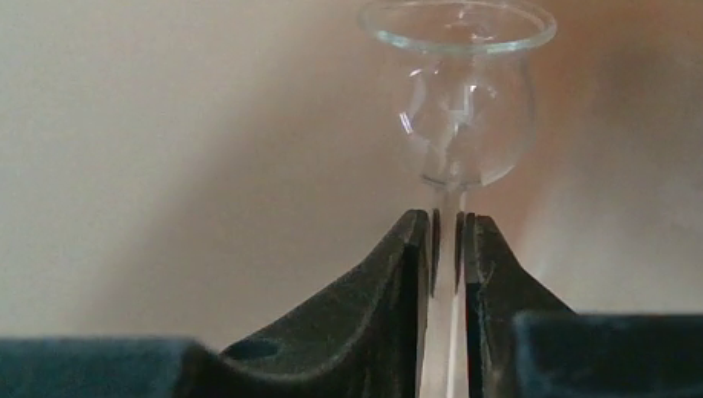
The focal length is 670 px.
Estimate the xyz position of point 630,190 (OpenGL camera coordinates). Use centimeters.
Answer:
(6.9, 0.2, -15.7)

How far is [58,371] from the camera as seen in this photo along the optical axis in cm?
3.7

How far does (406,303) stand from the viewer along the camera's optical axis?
11.7cm

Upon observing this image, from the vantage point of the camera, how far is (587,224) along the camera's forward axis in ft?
0.543

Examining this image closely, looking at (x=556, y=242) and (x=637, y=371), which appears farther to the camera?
(x=556, y=242)

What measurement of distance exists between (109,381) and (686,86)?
0.147 m

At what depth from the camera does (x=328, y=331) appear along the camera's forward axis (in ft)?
0.284

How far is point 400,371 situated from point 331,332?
2.4 cm

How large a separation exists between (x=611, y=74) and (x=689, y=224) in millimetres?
42

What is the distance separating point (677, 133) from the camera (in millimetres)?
148

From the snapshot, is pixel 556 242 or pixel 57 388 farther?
pixel 556 242

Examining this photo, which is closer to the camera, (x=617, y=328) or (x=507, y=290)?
(x=617, y=328)

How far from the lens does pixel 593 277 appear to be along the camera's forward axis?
165 millimetres

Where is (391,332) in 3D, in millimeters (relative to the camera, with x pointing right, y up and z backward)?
(6, -19, -98)

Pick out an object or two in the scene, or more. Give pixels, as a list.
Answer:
- clear glass funnel [457,84]

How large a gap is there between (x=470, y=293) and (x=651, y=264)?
0.077 meters

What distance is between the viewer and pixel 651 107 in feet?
0.500

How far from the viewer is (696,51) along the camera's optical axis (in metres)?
0.140
